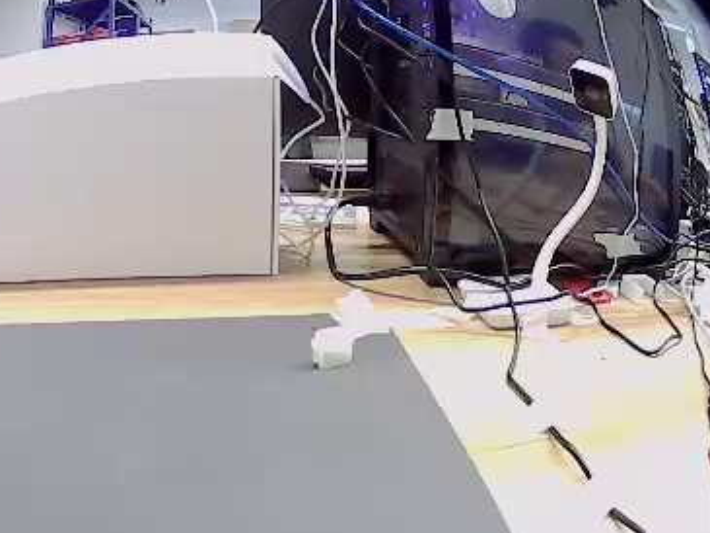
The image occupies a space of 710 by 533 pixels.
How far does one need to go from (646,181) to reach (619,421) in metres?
0.42

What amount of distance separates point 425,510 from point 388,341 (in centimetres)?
18.3

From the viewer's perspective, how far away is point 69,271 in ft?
1.59

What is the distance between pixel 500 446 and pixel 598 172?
31.3cm

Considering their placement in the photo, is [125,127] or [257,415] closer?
[257,415]

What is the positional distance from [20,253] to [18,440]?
279 millimetres

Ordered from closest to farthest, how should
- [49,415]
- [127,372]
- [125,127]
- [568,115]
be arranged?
[49,415] → [127,372] → [125,127] → [568,115]

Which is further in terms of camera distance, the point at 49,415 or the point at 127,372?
the point at 127,372

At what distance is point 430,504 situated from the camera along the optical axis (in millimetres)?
245

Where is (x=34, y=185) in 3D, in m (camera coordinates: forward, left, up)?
(0.444, 0.297, 0.084)

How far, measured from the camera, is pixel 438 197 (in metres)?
0.52

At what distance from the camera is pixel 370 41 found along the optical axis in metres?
0.57

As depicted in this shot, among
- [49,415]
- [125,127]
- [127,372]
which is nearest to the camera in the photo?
[49,415]

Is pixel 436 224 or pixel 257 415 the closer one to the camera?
pixel 257 415

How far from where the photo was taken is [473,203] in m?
0.52

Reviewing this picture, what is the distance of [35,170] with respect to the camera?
439mm

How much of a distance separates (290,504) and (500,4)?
1.626 ft

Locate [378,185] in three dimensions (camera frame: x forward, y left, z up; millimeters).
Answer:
(672, -31, 99)

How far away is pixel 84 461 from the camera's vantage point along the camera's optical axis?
0.25 m

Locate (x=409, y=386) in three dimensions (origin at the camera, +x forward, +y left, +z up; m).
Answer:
(0.354, -0.037, -0.077)

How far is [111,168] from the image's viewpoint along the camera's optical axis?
1.507ft

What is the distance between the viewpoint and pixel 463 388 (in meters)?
0.36

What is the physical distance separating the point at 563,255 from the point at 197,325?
16.05 inches
